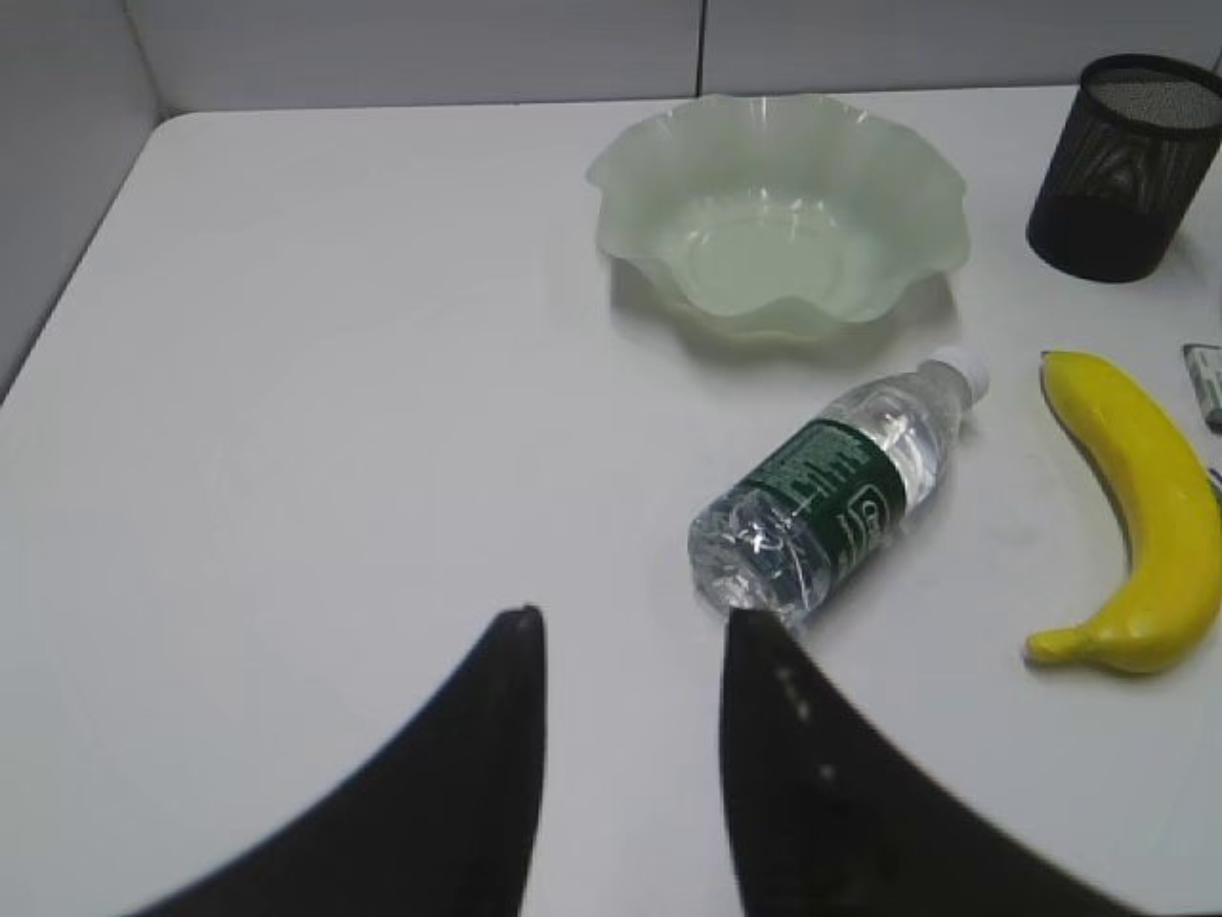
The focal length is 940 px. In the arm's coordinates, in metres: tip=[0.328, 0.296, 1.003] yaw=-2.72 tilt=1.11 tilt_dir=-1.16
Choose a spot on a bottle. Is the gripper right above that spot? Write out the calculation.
Bottle: at (831, 493)
Going straight down, the gripper lands: below the picture
Gap right in the picture ≈ 0.087 m
Gap up in the picture ≈ 0.177 m
Picture right, in the arm's axes = (cos(yaw), sin(yaw)) = (cos(-2.72), sin(-2.72)) = (-0.912, -0.409)
Picture up, in the arm's axes = (-sin(yaw), cos(yaw)) = (0.409, -0.912)
Move = gap right × picture right + gap up × picture up = 0.087 × (-0.912, -0.409) + 0.177 × (0.409, -0.912) = (-0.007, -0.197) m
Goal = tip + move = (0.328, 0.296) + (-0.007, -0.197) = (0.321, 0.099) m
Distance to move = √((-0.007)² + (-0.197)²) = 0.197 m
Lined up (within 0.02 m)? 0.197 ≥ 0.02, so no
